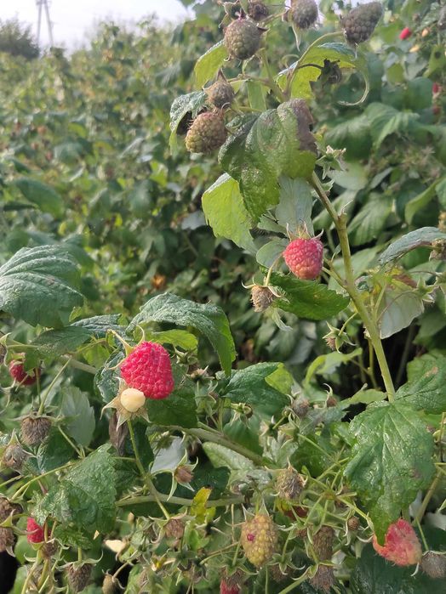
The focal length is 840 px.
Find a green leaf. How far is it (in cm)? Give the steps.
Position in the image: (390, 460)
Endpoints: (381, 536), (393, 404)
Apparent size = √((393 - 381)² + (536 - 404)²) = 133 px
Physical size ≈ 5.2 cm
Distance from the camera = focal length · physical size / apparent size = 840 · 5.2 / 133 = 32.8 cm
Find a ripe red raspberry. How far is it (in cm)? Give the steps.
Position in the image: (149, 370)
Endpoints: (136, 347), (163, 397)
Apparent size = √((163 - 136)² + (397 - 347)²) = 57 px
Physical size ≈ 2.2 cm
Distance from the camera = focal length · physical size / apparent size = 840 · 2.2 / 57 = 32.4 cm
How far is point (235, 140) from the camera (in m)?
0.337
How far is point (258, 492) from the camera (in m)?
0.373
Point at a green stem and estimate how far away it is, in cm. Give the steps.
Position in the image: (354, 289)
Endpoints: (315, 173), (393, 398)
Apparent size = √((393 - 315)² + (398 - 173)²) = 238 px
Physical size ≈ 10.3 cm
Distance from the camera = focal length · physical size / apparent size = 840 · 10.3 / 238 = 36.4 cm
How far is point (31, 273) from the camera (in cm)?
38.6
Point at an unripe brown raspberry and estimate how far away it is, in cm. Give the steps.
Position in the image: (259, 539)
Endpoints: (258, 566), (260, 513)
Apparent size = √((260 - 258)² + (566 - 513)²) = 53 px
Physical size ≈ 2.2 cm
Distance from the camera = focal length · physical size / apparent size = 840 · 2.2 / 53 = 34.9 cm
